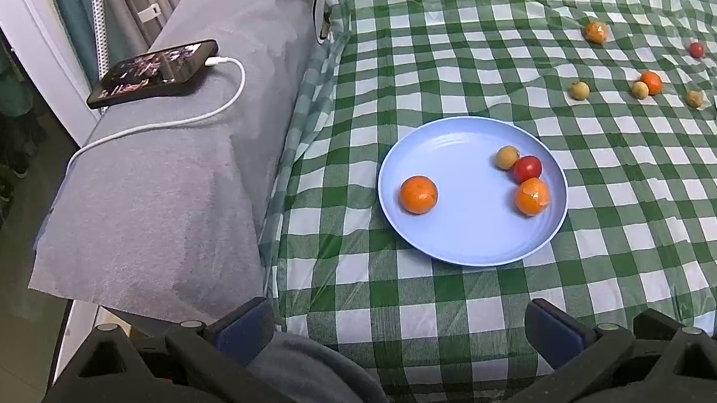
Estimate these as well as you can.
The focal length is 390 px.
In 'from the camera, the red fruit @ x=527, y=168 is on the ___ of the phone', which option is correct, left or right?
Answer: Right.
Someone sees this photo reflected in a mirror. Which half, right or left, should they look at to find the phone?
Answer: Right.
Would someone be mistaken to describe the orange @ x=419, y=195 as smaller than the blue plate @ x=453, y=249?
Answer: No.
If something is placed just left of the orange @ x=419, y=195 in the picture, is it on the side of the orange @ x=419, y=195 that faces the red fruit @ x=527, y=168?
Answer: No.
